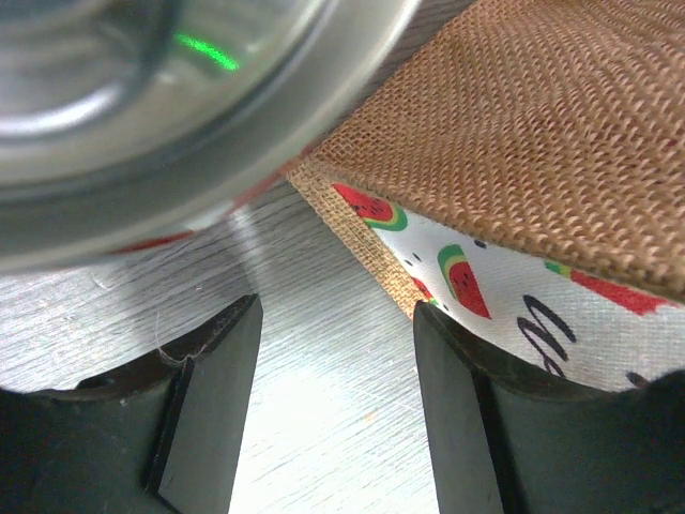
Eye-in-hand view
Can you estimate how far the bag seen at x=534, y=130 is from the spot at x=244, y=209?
about 9 centimeters
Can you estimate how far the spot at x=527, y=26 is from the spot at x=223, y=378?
about 14 centimeters
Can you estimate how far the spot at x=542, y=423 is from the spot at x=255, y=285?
about 11 centimeters
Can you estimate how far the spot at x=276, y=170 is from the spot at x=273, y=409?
about 10 centimeters
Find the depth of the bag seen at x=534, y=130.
about 11 centimeters
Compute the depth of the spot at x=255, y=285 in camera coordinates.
about 15 centimeters
